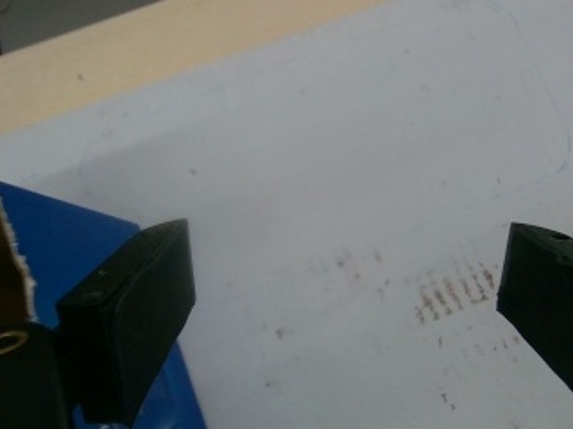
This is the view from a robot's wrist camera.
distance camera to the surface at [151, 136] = 35.0 cm
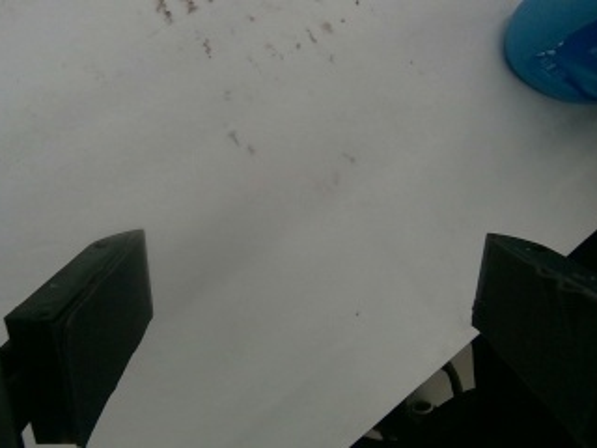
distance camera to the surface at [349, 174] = 21.2 cm
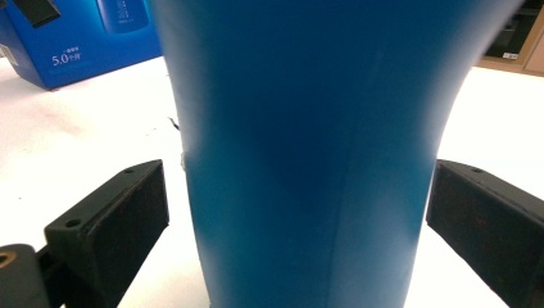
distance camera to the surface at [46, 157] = 23.2 cm
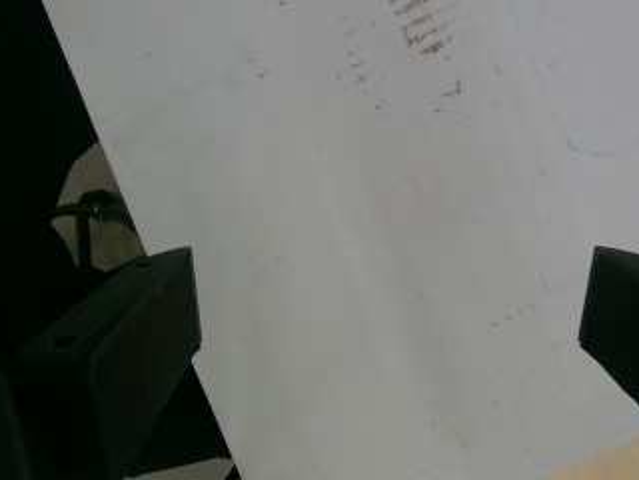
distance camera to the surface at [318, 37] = 30.2 cm
